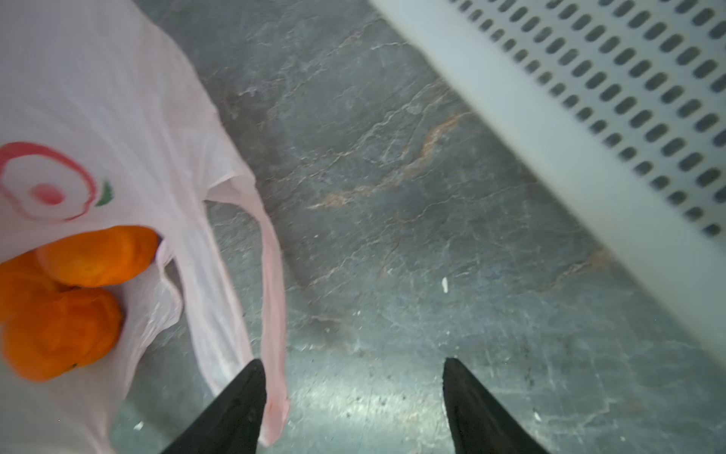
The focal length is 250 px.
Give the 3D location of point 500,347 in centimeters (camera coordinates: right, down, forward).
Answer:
(8.7, 6.8, 15.2)

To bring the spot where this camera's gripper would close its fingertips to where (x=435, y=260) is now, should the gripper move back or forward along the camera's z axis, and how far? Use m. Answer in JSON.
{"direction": "forward", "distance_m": 0.072}

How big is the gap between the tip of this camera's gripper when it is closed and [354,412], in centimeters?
11.2

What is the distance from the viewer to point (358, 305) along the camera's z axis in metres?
0.183

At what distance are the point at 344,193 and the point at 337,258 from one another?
46mm

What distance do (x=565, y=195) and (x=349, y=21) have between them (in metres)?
0.188

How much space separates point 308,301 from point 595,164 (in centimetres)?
19.8

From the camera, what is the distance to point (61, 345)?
0.219 meters

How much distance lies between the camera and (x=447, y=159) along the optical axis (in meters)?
0.167

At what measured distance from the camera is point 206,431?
62mm

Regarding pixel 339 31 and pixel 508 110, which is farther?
pixel 339 31

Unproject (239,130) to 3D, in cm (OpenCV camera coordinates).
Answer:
(-10.4, -7.9, 22.6)

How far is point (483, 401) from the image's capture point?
7.1 cm

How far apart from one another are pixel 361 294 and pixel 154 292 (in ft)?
0.698

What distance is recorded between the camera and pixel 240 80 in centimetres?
22.9

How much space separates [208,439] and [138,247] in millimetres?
233

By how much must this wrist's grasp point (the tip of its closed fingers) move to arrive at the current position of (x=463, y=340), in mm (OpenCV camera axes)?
(67, 16, 64)

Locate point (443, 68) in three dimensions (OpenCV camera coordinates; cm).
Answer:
(5.9, -9.8, 17.0)

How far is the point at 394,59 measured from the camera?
0.182 m

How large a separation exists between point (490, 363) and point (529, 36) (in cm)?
18.5

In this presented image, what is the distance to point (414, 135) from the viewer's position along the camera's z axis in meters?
0.175

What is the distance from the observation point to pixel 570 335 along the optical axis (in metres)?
0.141

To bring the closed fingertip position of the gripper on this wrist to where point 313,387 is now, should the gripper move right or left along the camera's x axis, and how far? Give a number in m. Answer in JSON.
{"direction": "left", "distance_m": 0.033}

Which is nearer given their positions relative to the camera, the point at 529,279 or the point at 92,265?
the point at 529,279

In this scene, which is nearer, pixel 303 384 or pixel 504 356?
pixel 504 356
